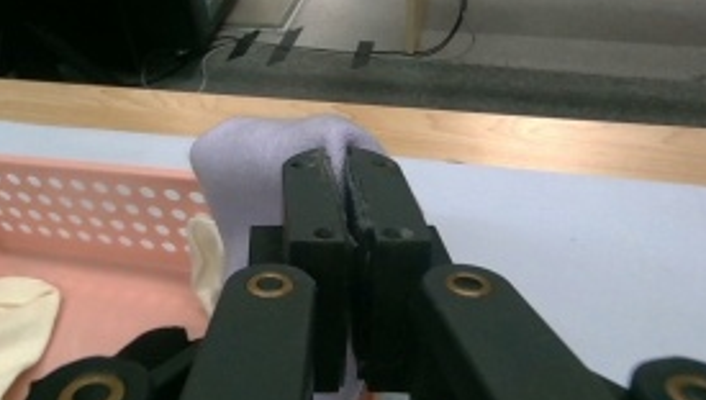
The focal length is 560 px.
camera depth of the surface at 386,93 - 1.49 m
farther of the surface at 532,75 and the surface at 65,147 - The surface at 532,75
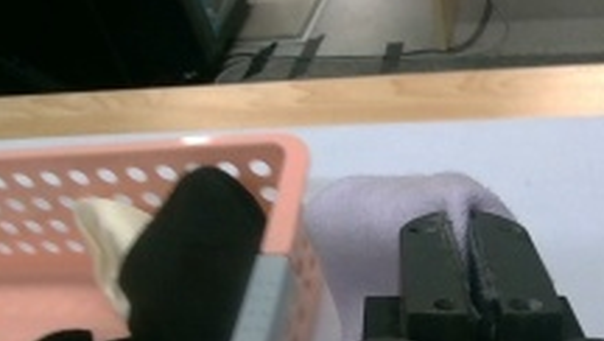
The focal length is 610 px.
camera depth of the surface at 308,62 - 1.71 m
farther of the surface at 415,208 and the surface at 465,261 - The surface at 415,208
